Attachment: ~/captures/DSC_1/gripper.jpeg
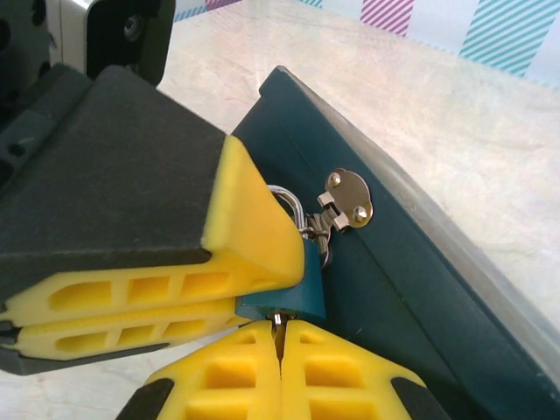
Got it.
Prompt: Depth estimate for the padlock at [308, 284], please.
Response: 9.1 cm

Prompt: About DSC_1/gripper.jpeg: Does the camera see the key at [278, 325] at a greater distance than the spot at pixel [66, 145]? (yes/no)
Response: yes

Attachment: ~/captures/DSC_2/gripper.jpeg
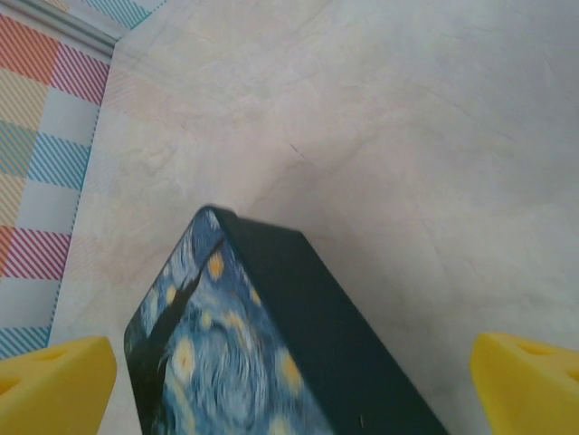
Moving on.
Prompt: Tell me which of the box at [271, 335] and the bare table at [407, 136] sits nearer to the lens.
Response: the box

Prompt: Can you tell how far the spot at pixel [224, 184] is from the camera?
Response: 32.5 cm

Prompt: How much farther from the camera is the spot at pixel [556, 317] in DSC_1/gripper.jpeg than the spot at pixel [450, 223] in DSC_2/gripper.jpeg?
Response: 3.7 cm

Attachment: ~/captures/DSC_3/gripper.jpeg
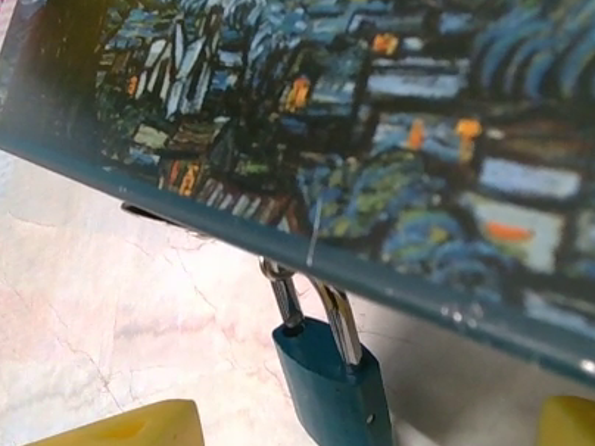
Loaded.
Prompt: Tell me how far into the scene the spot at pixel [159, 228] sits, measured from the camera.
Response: 22.5 cm

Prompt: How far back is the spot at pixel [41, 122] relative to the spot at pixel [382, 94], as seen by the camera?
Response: 6.1 cm

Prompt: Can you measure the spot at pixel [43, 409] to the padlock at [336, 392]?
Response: 20.7 cm

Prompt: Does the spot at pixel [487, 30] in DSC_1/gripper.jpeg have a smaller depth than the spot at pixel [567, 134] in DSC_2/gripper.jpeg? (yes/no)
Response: no

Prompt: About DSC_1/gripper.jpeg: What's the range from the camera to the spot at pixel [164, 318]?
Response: 7.8 cm

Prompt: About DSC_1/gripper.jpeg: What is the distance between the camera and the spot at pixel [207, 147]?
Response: 7.9 cm

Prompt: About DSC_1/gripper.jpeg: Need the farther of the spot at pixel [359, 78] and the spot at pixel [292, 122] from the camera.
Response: the spot at pixel [359, 78]

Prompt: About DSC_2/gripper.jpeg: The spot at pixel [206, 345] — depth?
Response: 17.8 cm

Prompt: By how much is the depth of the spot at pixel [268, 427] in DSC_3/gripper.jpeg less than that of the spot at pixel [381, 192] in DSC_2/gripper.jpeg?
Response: 5.6 cm

